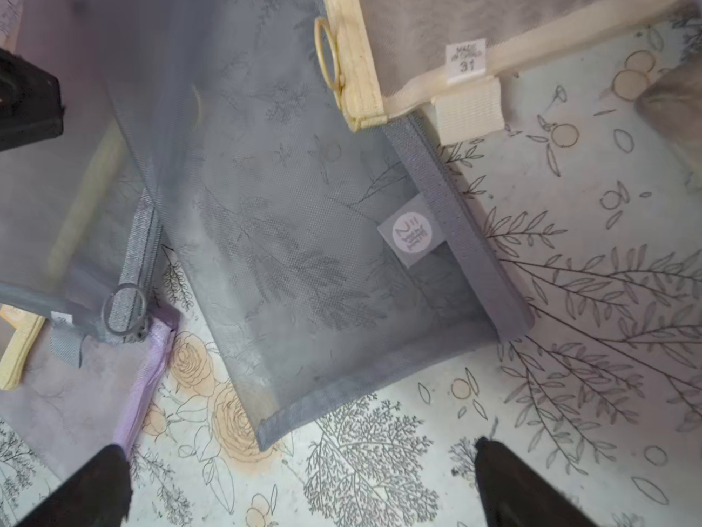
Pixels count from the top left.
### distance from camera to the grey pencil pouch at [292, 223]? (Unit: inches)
6.6 in.

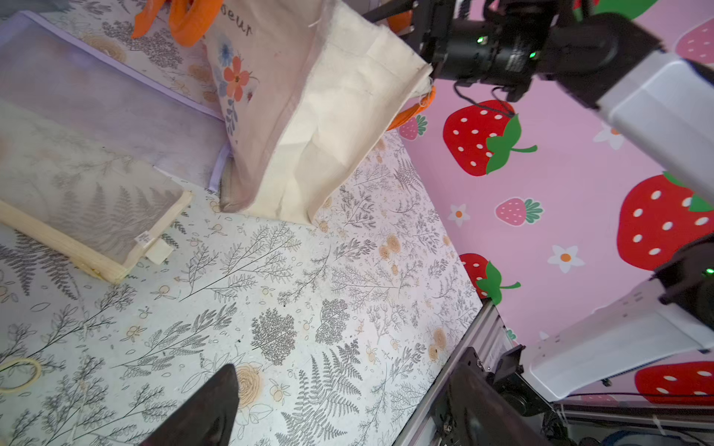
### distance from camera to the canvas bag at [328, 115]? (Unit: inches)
10.1 in.

